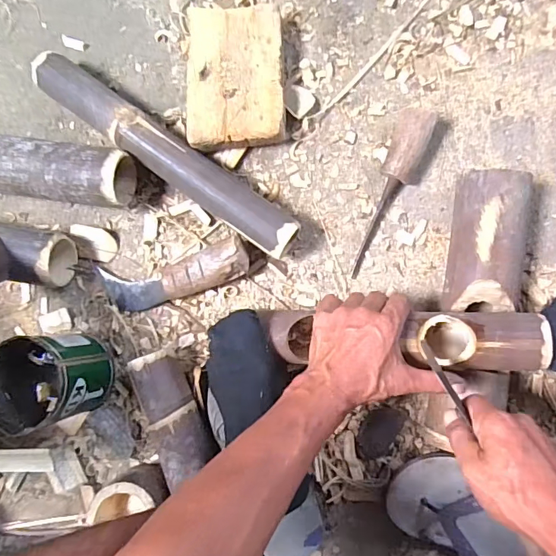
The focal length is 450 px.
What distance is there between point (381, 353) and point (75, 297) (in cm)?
39.7

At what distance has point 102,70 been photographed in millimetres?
590

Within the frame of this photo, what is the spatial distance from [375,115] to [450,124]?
9.0 cm

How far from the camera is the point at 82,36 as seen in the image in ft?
1.948

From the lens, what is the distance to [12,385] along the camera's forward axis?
51.0 cm

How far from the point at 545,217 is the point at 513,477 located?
31.8 cm

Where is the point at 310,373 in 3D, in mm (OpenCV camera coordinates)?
(32, 93, 441)

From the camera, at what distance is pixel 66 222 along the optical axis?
60.0cm

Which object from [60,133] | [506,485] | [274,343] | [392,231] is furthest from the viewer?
[60,133]

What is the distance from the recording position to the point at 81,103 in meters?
0.536

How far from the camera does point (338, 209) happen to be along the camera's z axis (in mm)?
556

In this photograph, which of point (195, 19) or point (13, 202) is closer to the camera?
point (195, 19)

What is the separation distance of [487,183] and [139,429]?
1.667 feet

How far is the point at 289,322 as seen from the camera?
505 mm

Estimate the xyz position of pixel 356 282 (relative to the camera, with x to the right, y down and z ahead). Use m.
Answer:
(0.096, 0.005, 0.554)

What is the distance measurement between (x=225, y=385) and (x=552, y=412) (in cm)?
37.7

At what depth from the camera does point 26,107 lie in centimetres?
60.1

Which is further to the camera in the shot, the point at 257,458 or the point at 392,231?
the point at 392,231

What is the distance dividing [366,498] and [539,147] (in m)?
0.460

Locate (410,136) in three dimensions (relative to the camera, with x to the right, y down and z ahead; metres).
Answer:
(0.149, -0.158, 0.508)

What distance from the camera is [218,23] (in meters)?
0.533

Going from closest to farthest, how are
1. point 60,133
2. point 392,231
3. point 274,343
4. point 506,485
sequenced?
point 506,485 < point 274,343 < point 392,231 < point 60,133
